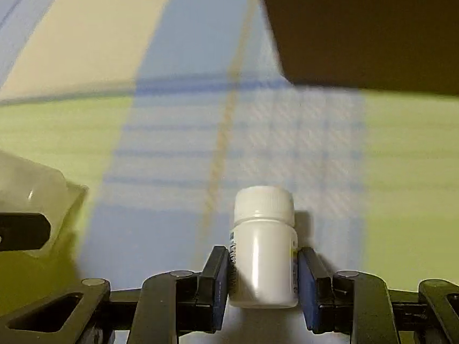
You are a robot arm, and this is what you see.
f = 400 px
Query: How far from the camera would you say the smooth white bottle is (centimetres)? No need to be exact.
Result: 13cm
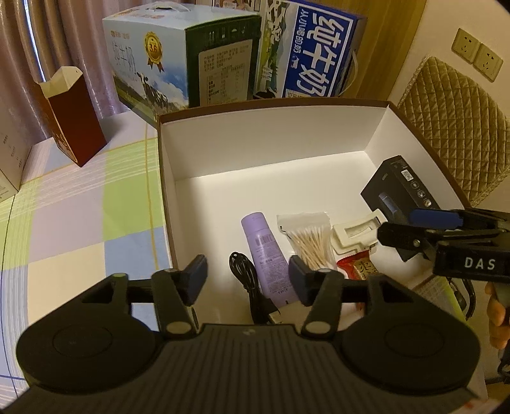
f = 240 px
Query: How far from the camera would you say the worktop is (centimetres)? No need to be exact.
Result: 28cm
